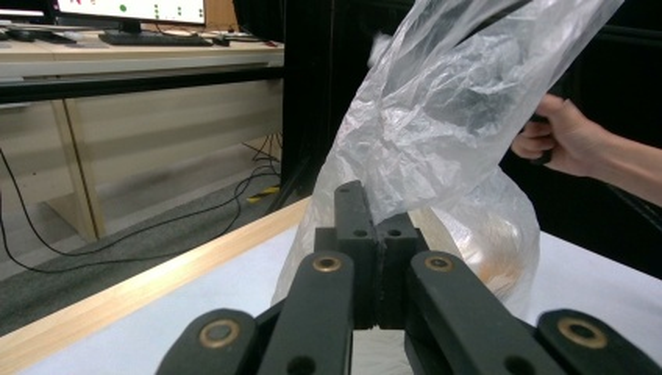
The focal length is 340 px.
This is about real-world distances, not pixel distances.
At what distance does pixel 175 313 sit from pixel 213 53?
4.559 ft

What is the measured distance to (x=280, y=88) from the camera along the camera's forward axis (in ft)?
6.667

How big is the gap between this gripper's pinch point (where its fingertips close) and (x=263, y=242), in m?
0.406

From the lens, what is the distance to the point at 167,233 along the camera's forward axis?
5.033ft

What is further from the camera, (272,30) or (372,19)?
(272,30)

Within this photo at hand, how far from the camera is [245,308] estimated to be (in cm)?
38.7

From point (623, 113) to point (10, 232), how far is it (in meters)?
2.274

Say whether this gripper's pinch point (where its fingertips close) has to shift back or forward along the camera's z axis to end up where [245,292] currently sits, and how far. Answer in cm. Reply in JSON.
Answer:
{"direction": "forward", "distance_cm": 29.4}

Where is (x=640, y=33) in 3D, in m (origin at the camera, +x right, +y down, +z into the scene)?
(0.862, -0.430, 0.941)

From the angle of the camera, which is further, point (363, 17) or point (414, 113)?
point (363, 17)

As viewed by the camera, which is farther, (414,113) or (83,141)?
(83,141)

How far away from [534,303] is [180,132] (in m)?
1.555

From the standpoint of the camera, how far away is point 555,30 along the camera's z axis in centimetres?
10.3

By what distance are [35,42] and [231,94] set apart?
2.580 ft

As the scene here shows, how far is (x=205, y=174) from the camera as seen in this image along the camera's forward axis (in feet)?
6.700

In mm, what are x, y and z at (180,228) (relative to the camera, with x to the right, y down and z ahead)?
(-705, 191, 1577)

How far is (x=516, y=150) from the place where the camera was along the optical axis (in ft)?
1.424

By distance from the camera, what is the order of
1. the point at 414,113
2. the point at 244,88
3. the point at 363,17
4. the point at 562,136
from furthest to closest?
the point at 244,88, the point at 363,17, the point at 562,136, the point at 414,113

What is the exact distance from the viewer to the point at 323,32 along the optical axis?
1.465 metres

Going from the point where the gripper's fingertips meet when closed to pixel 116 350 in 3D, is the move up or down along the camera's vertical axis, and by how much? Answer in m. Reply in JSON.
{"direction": "down", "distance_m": 0.150}

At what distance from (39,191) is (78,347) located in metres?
1.192

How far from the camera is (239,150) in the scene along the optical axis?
2.383 meters

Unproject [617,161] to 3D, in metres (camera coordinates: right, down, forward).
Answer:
(0.321, -0.029, 0.377)

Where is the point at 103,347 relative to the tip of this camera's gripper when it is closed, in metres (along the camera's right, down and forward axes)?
(-0.231, 0.148, 0.213)

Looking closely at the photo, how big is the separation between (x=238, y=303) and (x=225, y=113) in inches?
60.29

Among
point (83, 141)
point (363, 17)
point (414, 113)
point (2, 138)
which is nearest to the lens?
point (414, 113)

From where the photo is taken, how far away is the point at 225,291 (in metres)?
0.406
